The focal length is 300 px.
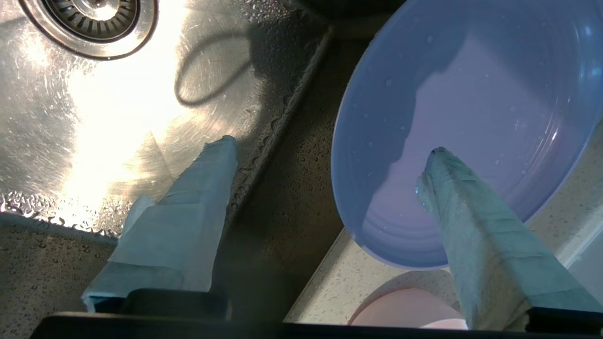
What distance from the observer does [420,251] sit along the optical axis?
21.9 cm

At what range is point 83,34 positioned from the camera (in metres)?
0.312

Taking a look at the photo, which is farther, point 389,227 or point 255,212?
point 255,212

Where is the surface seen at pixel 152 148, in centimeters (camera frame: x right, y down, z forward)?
(-18.4, -2.8, 37.5)

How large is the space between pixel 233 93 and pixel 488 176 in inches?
11.35

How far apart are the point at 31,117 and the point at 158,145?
5.06 inches

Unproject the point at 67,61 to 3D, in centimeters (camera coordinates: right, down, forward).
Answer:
(-24.7, -11.6, 31.8)

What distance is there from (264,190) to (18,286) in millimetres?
266

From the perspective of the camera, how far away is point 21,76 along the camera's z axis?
0.312 metres

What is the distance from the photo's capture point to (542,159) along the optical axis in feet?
0.742

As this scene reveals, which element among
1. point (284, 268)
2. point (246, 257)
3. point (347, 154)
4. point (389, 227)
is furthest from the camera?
point (246, 257)

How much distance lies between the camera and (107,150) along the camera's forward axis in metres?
0.361

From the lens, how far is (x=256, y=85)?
379 mm

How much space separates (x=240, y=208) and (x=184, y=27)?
0.237 metres

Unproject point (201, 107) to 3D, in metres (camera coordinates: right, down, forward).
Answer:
(-0.122, -0.078, 0.372)

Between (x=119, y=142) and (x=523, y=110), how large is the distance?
0.403 meters

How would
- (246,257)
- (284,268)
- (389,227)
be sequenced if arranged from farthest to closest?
(246,257) > (284,268) > (389,227)

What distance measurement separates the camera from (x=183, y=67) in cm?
35.0

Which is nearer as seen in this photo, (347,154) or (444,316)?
(347,154)

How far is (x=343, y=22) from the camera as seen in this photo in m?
0.334

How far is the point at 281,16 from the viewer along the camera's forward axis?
355 mm

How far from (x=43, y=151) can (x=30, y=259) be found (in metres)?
0.120

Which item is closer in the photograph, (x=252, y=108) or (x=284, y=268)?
(x=284, y=268)
